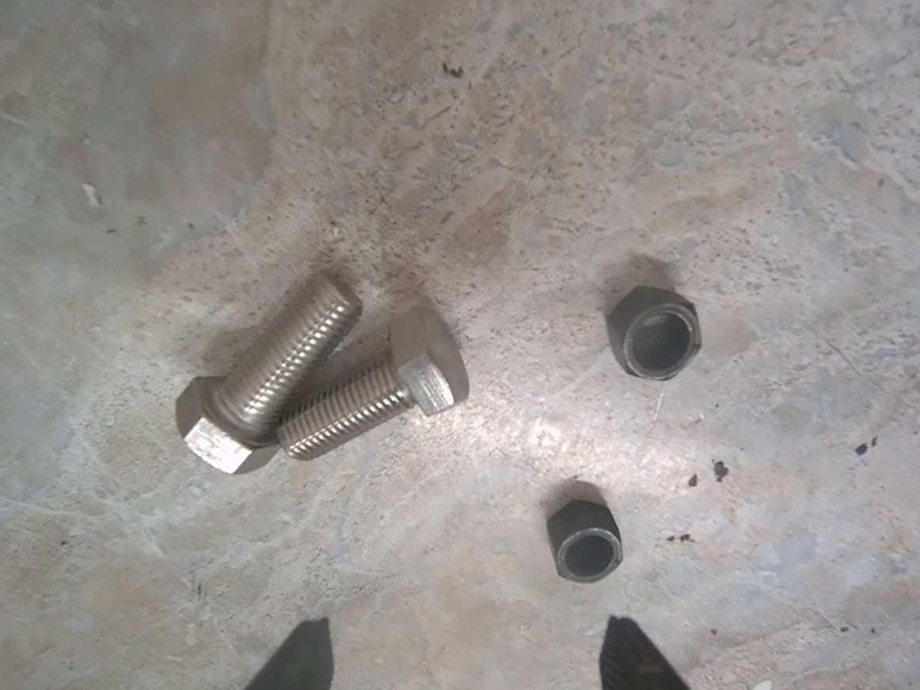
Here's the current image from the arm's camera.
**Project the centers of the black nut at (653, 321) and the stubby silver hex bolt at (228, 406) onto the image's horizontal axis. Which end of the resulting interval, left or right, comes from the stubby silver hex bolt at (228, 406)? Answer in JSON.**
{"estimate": "left"}

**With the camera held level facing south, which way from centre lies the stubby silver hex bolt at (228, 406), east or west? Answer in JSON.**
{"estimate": "east"}

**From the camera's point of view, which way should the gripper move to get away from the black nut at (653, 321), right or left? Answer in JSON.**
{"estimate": "left"}

